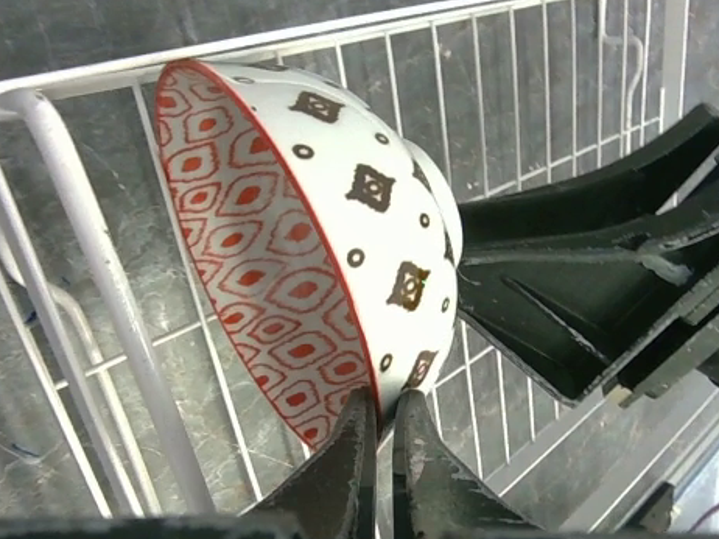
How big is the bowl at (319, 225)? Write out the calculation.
Actual size ≈ 8.7 cm
Opposite edges: (268, 64), (385, 424)
Size in the image = √((385 − 268)² + (424 − 64)²) = 379 px
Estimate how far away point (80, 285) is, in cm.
22.7
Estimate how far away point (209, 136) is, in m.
0.171
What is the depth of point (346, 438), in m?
0.106
